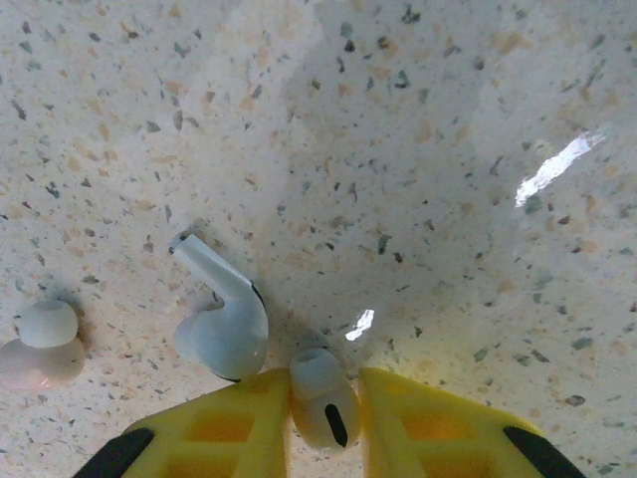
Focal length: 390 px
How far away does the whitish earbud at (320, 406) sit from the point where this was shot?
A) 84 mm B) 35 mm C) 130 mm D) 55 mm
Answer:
A) 84 mm
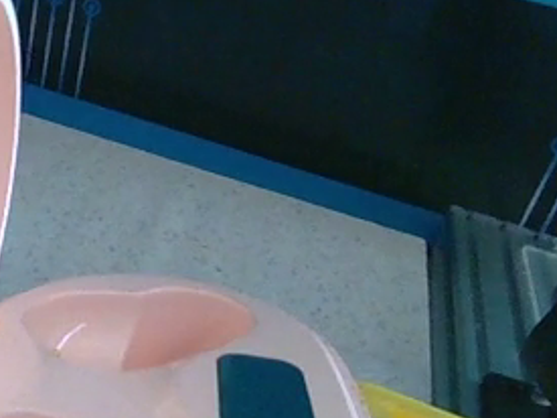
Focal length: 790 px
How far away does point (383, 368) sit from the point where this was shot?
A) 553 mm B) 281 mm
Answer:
A) 553 mm
